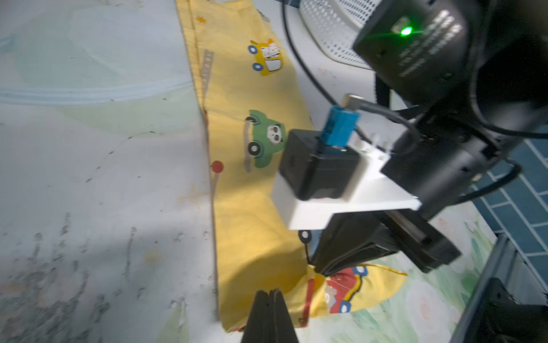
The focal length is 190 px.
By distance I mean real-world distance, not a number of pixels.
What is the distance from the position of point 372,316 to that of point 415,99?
9.01 inches

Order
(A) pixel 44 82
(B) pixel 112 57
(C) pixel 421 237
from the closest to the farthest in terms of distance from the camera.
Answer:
(C) pixel 421 237, (A) pixel 44 82, (B) pixel 112 57

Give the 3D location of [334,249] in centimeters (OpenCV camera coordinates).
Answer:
(5.4, 5.1, 15.7)

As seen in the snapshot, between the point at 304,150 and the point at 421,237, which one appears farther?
the point at 421,237

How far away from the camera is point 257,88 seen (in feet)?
0.948

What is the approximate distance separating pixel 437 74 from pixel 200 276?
0.207m

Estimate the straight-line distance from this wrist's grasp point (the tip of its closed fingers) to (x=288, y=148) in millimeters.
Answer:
67

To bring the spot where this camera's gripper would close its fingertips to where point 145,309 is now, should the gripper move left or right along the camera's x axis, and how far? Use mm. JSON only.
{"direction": "left", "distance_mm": 93}

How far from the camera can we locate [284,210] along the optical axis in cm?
9.9

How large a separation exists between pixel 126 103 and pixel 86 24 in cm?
11.2

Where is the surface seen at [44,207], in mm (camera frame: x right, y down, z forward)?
(-169, 17, 145)

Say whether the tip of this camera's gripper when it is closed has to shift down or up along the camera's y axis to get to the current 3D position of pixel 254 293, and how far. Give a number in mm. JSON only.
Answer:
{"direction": "down", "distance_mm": 45}

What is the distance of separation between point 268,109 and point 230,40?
0.446 ft

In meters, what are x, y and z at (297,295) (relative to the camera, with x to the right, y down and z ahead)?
(0.027, 0.095, 0.172)

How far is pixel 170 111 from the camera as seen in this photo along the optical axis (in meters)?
0.221

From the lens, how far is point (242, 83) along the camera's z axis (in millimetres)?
281

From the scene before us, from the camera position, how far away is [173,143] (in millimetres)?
207

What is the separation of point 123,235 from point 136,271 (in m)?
0.029

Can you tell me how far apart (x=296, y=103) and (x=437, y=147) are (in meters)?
0.226

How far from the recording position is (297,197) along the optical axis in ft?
0.300

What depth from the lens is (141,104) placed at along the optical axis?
8.29 inches

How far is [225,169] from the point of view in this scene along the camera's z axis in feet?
0.700

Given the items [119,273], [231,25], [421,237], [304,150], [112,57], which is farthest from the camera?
[231,25]

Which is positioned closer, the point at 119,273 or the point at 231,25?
the point at 119,273

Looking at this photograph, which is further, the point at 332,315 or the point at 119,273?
the point at 332,315

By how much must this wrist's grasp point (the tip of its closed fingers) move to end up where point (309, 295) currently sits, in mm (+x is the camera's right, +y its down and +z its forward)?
(37, 44, 77)

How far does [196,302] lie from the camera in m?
0.160
